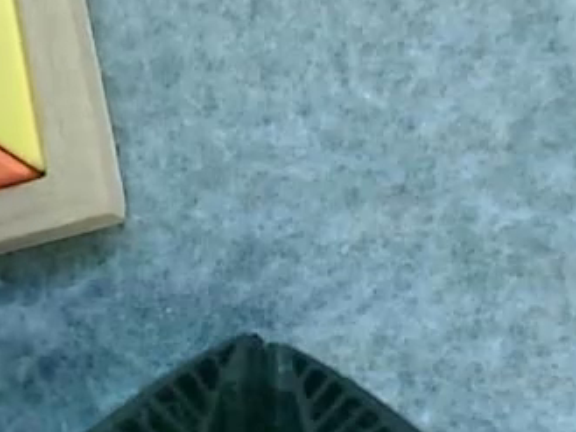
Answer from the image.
Operator: The spot at pixel [196, 396] or the spot at pixel [205, 170], farther from camera?
[A] the spot at pixel [196, 396]
[B] the spot at pixel [205, 170]
Robot: B
Operator: From this vantage point, how far off is the spot at pixel [445, 74]?
[A] 1.5 inches
[B] 0.7 inches
[C] 5.5 inches
[D] 2.8 inches
Robot: C
Operator: Find the distance between the spot at pixel [471, 369] and the camera.
[A] 8.2 inches
[B] 5.2 inches
[C] 3.3 inches
Robot: B
